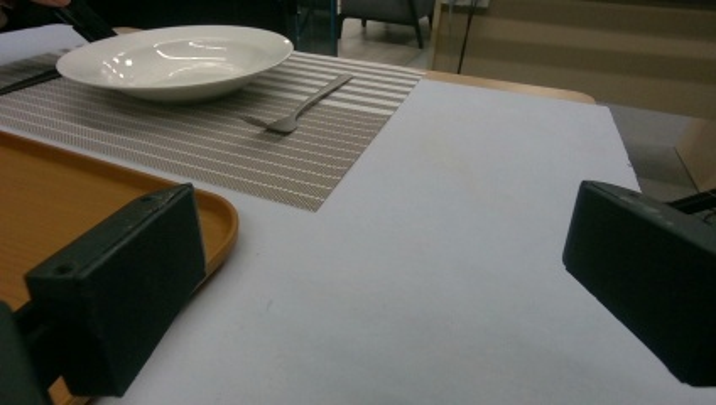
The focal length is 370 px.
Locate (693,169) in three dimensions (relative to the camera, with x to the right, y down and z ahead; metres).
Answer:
(1.485, -0.144, 1.612)

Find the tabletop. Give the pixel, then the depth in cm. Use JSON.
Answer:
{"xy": [471, 220], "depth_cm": 21.8}

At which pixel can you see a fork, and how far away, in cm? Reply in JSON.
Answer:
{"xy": [282, 125], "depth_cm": 31.2}

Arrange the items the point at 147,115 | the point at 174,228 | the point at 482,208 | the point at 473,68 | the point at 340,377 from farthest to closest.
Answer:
1. the point at 473,68
2. the point at 147,115
3. the point at 482,208
4. the point at 340,377
5. the point at 174,228

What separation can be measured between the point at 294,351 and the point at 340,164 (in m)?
0.15

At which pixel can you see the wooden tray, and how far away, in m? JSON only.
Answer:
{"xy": [76, 203], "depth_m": 0.216}

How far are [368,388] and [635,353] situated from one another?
0.11 metres

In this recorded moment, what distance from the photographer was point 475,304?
170mm

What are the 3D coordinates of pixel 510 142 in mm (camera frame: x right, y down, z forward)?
(125, -49, 299)

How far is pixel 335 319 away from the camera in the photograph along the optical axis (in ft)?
0.53

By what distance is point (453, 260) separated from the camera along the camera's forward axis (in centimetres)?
19.2

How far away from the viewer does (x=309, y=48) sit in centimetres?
192.5

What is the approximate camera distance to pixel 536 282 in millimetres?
180

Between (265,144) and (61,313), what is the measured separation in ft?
0.80

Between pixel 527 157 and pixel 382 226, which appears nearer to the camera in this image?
pixel 382 226

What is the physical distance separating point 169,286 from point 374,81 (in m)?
0.37

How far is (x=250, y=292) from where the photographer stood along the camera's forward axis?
0.17 metres

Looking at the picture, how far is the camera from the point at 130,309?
2.46 inches

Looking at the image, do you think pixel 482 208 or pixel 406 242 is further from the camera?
pixel 482 208

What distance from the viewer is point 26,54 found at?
455 mm
